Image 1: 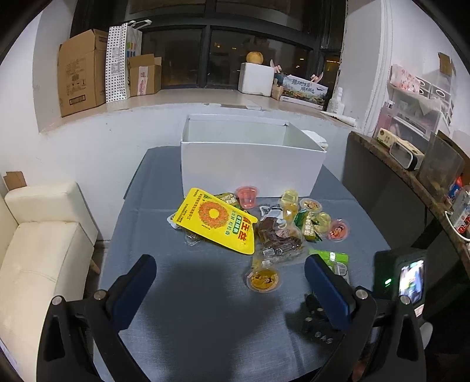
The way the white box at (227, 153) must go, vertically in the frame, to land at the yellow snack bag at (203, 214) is down.
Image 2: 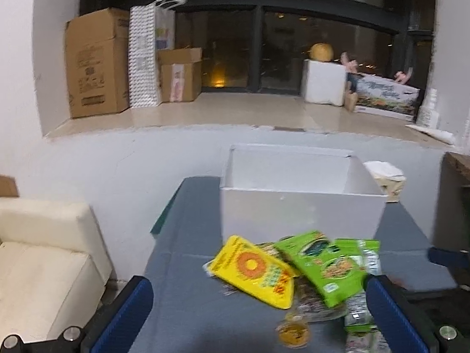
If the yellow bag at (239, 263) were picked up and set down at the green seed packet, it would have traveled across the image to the right.
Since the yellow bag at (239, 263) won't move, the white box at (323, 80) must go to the left in the image to meet it.
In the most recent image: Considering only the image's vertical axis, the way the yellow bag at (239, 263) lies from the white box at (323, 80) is down.
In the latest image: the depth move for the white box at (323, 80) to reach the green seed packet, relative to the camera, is closer
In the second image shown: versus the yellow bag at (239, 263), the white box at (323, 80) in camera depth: farther
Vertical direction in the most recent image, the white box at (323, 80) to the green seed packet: down.
